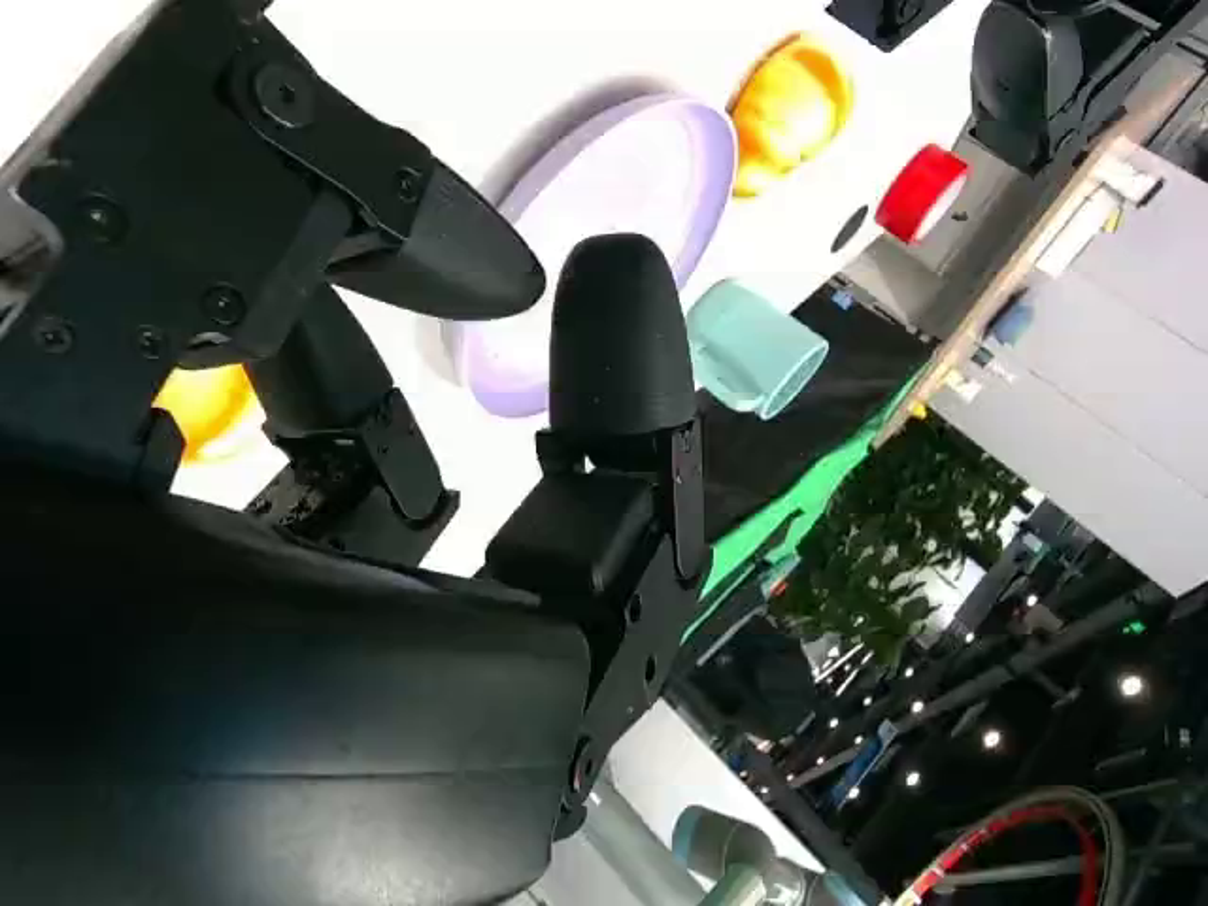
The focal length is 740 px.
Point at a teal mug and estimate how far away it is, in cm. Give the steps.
Position in the image: (757, 357)
Opposite edges: (715, 396), (775, 309)
Size in the image = sqrt((775 - 715)^2 + (396 - 309)^2) = 106 px
Physical size ≈ 8.2 cm
Depth = focal length * physical size / size in the image = 740 * 8.2 / 106 = 57.2 cm
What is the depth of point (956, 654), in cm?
381.1
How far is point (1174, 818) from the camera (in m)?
2.596
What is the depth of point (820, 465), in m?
1.135
